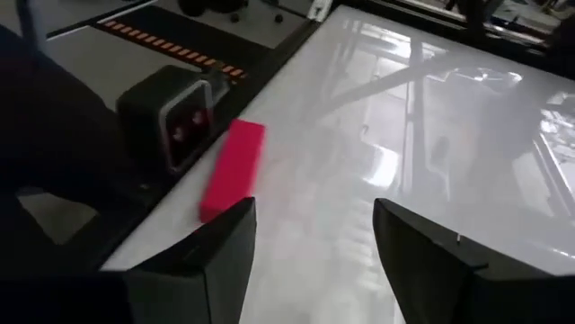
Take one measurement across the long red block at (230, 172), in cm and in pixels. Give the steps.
Real size ≈ 2.4 cm
Opposite edges: (215, 167), (254, 181)
Size in pixels = √((254 − 215)² + (181 − 167)²) = 41 px
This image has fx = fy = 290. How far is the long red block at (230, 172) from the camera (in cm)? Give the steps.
Depth = focal length × real size / size in pixels = 290 × 2.4 / 41 = 17.0 cm
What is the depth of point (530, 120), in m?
0.322
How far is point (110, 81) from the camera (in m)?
1.177
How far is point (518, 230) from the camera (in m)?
0.203
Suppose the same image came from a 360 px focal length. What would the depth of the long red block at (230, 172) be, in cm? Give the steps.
Depth = focal length × real size / size in pixels = 360 × 2.4 / 41 = 21.1 cm
